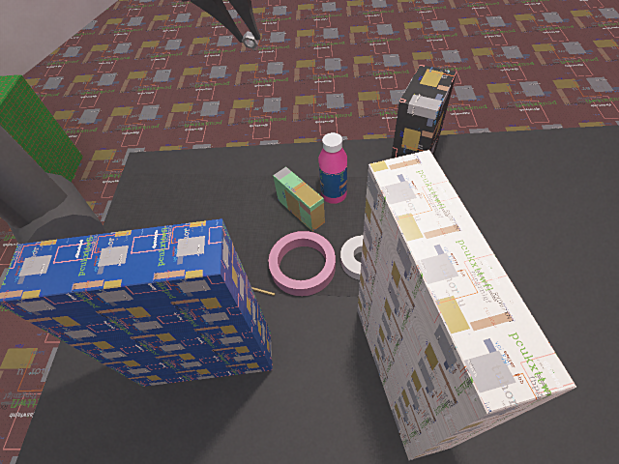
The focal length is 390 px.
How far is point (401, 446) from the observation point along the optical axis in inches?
18.57

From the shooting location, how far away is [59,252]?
32.9 centimetres

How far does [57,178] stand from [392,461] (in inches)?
21.66

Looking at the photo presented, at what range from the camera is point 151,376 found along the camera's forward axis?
500 mm

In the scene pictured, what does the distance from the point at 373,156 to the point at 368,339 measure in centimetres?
36.6

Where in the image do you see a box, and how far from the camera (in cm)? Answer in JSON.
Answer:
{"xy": [423, 111], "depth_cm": 57.5}

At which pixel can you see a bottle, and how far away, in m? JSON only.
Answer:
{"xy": [333, 169], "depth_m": 0.620}

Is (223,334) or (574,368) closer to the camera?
(223,334)

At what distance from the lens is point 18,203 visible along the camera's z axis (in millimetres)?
422

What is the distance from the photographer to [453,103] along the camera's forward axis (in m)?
2.06

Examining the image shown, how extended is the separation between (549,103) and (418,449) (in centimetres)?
215.6

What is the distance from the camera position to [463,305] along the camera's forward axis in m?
0.25

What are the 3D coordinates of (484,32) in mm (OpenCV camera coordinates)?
(1089, -1246, 2423)

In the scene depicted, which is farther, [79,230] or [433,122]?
[433,122]

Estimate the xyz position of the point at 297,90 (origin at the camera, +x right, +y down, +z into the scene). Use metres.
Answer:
(-0.069, -0.810, 2.222)

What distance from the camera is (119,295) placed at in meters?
0.32

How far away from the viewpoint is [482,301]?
24.7cm

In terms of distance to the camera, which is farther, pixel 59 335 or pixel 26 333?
pixel 26 333

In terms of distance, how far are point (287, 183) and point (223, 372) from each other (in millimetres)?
303
